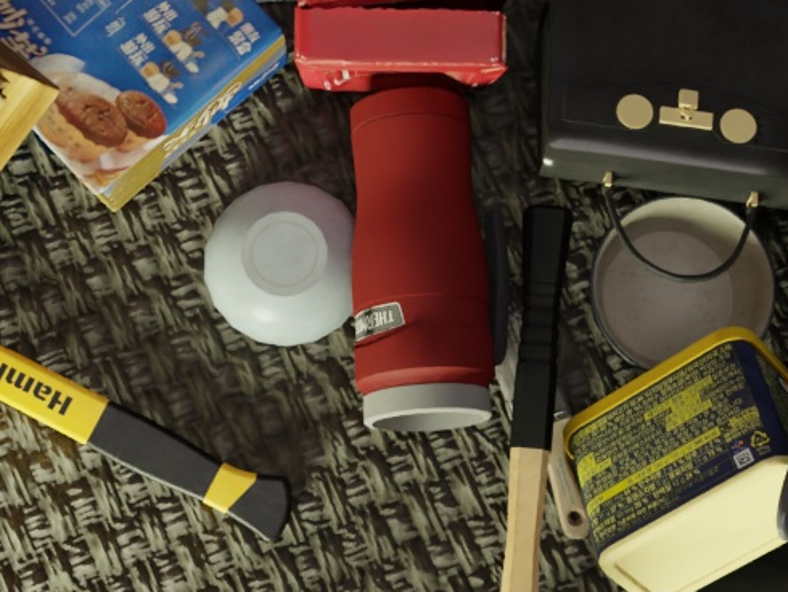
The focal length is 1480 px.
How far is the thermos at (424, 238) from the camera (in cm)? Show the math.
Edge pixels: (409, 84), (429, 432)
Real size across the line of sight: about 21.5 cm
Size in the image = sqrt((429 - 409)^2 + (432 - 84)^2) = 349 px
Depth = focal length * real size / size in the image = 1480 * 21.5 / 349 = 91.2 cm
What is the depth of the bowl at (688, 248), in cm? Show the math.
Edge pixels: (590, 283), (775, 283)
Real size across the line of sight: about 11.6 cm
Size in the image = 775 - 590 = 185 px
Depth = focal length * real size / size in the image = 1480 * 11.6 / 185 = 92.8 cm
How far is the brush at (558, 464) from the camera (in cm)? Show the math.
Edge pixels: (507, 327), (589, 532)
Real size across the line of sight: about 14.0 cm
Size in the image = sqrt((589 - 507)^2 + (532 - 327)^2) = 221 px
Depth = focal length * real size / size in the image = 1480 * 14.0 / 221 = 93.8 cm
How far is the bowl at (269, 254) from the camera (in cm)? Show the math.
Edge pixels: (279, 182), (278, 346)
Real size across the line of sight: about 10.3 cm
Size in the image = sqrt((279 - 278)^2 + (346 - 182)^2) = 164 px
Depth = focal length * real size / size in the image = 1480 * 10.3 / 164 = 93.0 cm
